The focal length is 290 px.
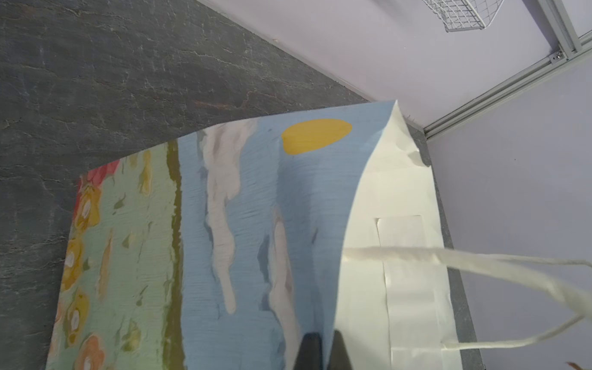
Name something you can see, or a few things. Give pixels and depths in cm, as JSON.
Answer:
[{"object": "printed wall", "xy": [238, 243], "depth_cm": 13.2}]

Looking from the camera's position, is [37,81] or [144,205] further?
[37,81]

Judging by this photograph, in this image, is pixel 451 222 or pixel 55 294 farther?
pixel 451 222

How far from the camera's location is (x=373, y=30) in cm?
60.2

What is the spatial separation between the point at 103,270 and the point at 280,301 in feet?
0.540

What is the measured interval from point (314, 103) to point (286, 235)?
1.693ft

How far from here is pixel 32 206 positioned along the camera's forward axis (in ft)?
0.939

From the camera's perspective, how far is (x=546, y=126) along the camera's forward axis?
26.82 inches

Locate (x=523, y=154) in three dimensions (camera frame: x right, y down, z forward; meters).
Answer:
(0.596, -0.075, 0.711)

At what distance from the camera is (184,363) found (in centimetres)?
13.8

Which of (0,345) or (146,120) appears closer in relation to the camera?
(0,345)

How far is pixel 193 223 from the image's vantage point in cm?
15.6

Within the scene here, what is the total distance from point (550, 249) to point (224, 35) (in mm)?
832

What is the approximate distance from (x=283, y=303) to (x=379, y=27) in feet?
2.065

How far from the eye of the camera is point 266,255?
120 mm

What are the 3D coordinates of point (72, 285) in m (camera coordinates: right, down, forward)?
(-0.179, 0.076, 0.248)

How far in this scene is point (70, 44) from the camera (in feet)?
1.166

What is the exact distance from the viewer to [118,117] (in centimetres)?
35.9
